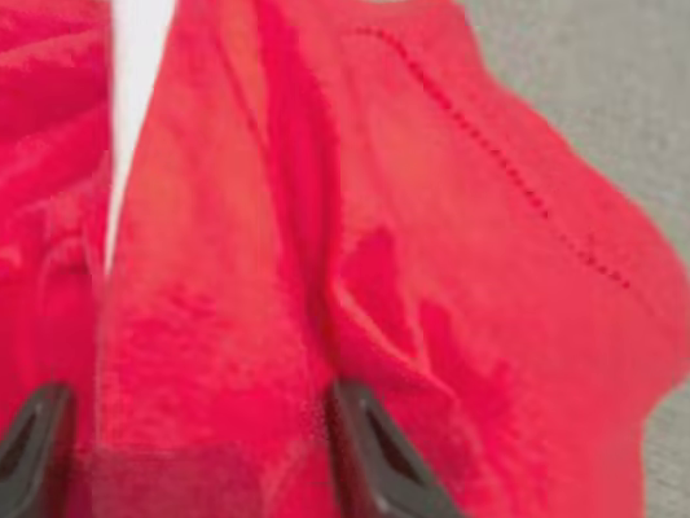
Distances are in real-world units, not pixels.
Operator: Straight-line distance, the point at (496, 70) to the point at (685, 165)?
Robot: Approx. 55 millimetres
Operator: Measure the straight-line distance from the point at (631, 146) to the point at (53, 184).
Robot: Approx. 147 millimetres
Operator: Say the depth of the point at (662, 492).
Robot: Approx. 140 millimetres
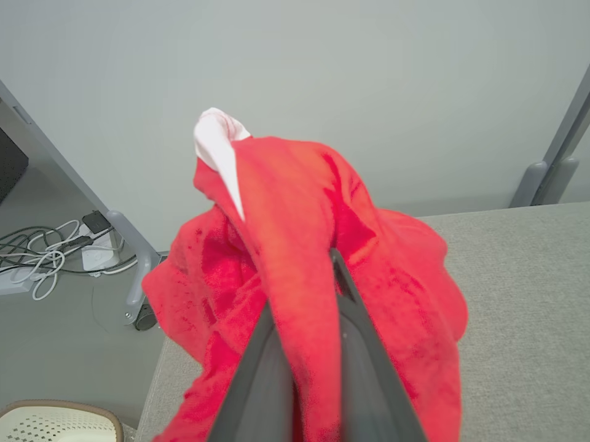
Operator: Straight-line distance, the point at (495, 417) to the point at (565, 305)?
Robot: Approx. 139 millimetres
Operator: Measure the straight-line distance from the point at (578, 417) to the point at (505, 343).
Robot: Approx. 73 millimetres
Operator: Say the depth of the point at (581, 341).
Robot: Approx. 241 millimetres
